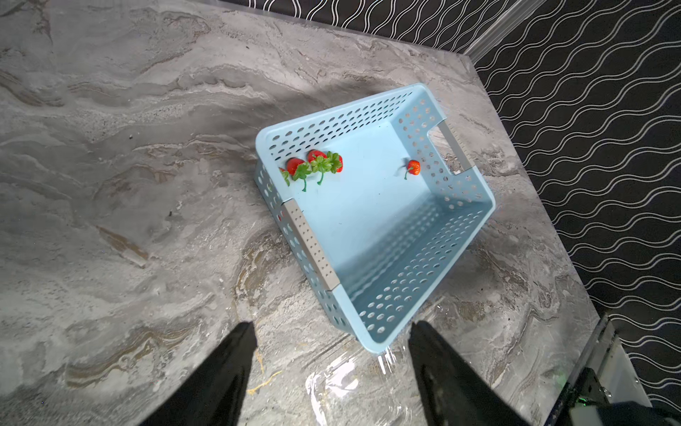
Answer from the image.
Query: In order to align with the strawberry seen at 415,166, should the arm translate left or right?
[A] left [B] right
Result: [B] right
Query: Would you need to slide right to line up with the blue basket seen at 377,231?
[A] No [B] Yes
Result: [B] Yes
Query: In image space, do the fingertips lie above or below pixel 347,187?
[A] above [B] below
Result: [B] below
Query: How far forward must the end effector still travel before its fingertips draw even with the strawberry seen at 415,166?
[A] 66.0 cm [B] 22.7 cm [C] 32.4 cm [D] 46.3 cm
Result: [C] 32.4 cm
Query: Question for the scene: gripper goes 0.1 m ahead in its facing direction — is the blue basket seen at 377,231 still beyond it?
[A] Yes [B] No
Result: [A] Yes
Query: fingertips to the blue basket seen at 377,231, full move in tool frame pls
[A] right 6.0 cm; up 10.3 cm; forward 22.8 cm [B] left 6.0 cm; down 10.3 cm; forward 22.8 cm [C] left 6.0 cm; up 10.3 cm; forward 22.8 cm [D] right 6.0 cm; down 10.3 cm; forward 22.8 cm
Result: [D] right 6.0 cm; down 10.3 cm; forward 22.8 cm
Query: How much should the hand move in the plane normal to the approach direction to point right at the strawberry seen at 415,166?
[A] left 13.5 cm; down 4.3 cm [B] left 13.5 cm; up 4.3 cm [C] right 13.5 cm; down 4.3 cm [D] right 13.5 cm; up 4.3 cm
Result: [C] right 13.5 cm; down 4.3 cm
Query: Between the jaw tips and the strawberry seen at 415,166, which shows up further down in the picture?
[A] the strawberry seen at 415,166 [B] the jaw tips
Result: [B] the jaw tips
